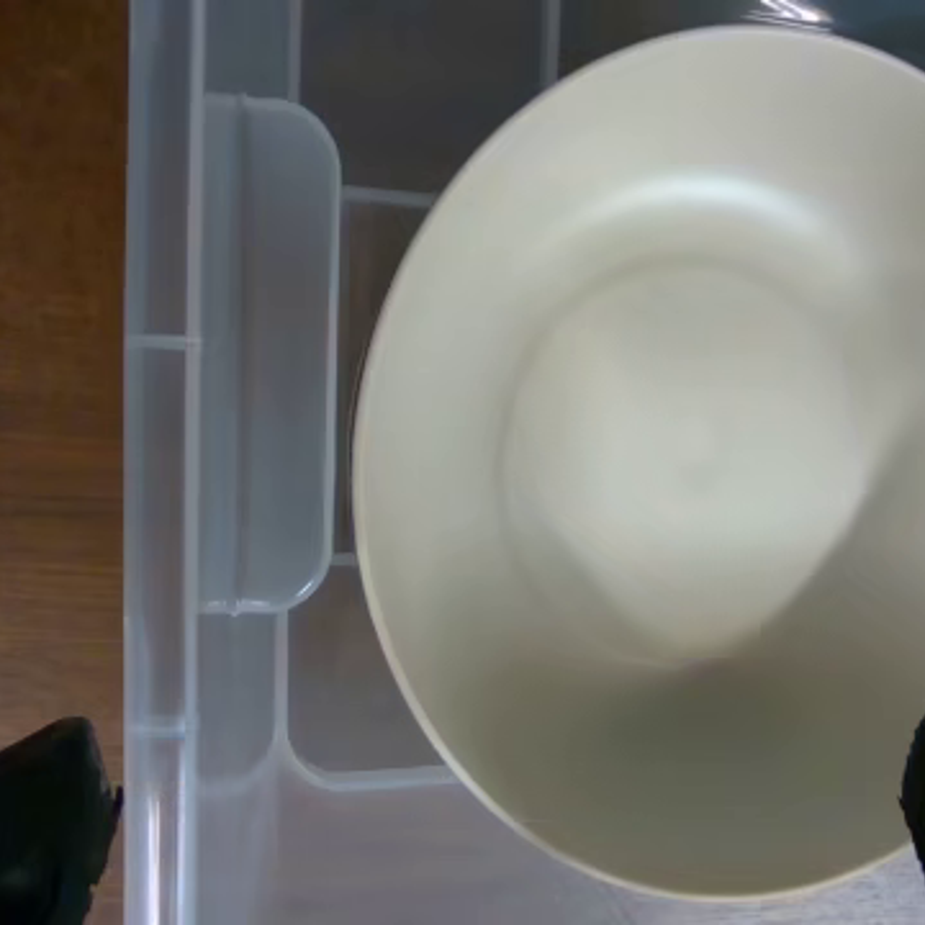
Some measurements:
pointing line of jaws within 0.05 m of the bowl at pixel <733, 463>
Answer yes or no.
No

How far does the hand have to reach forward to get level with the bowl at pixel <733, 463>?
Only counting the approach direction, the bowl at pixel <733, 463> is forward of the fingertip plane by 14.8 cm.

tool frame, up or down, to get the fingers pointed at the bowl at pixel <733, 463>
In the gripper's own frame, the vertical direction toward the bowl at pixel <733, 463> is down.

